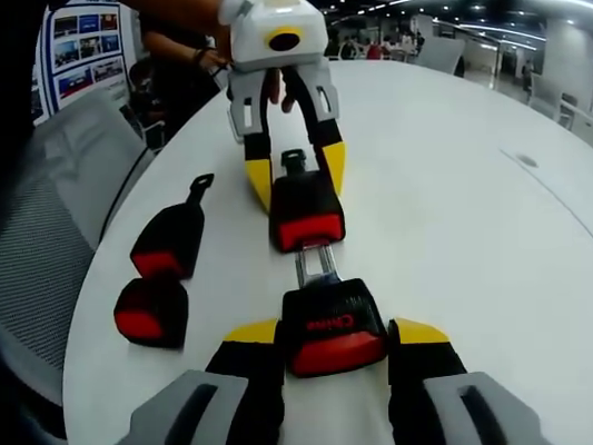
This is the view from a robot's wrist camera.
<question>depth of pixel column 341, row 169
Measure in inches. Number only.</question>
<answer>8.3</answer>
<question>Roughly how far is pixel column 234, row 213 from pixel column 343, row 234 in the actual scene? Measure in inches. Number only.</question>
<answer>4.5</answer>
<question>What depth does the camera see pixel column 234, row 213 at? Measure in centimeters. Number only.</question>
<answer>23.3</answer>
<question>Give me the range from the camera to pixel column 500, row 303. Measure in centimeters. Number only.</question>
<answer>11.4</answer>
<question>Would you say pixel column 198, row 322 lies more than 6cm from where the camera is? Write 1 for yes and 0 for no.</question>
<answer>1</answer>
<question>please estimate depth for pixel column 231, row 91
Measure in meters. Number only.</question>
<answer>0.181</answer>
